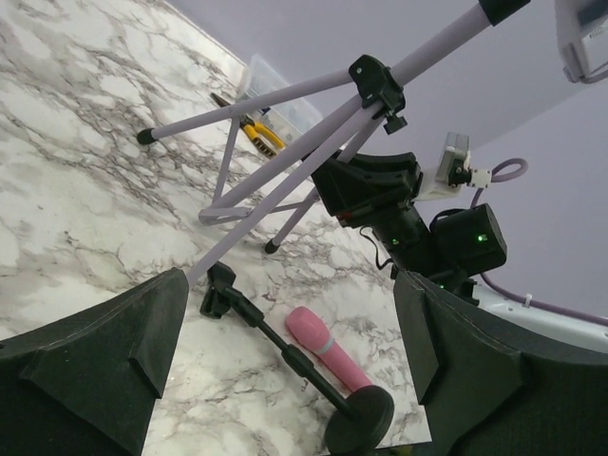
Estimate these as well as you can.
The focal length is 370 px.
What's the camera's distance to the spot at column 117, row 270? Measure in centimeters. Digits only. 39.5
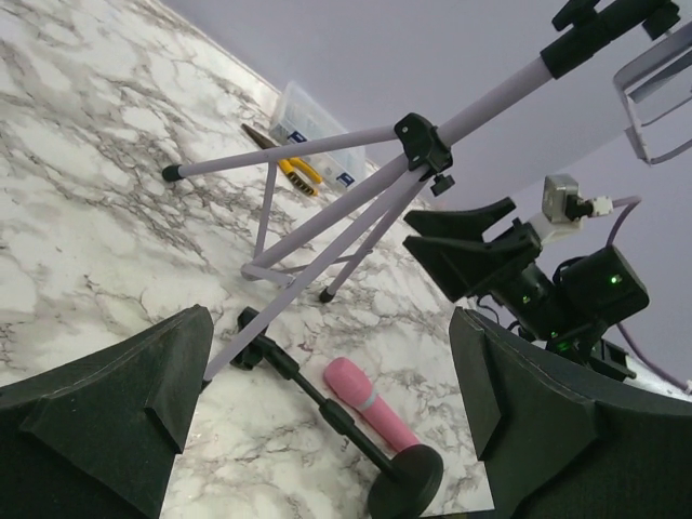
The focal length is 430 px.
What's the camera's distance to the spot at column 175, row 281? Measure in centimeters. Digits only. 46.3
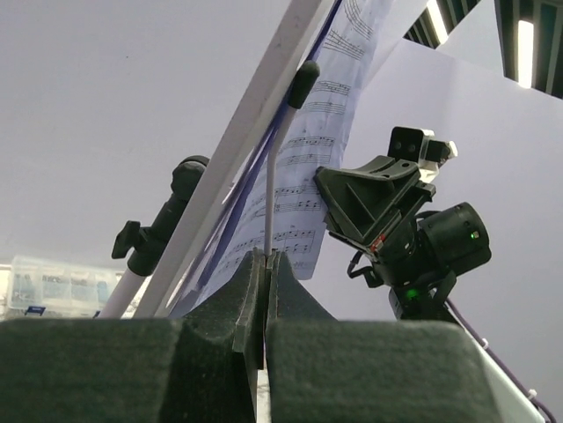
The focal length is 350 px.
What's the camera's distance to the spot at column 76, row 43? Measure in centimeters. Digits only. 55.1
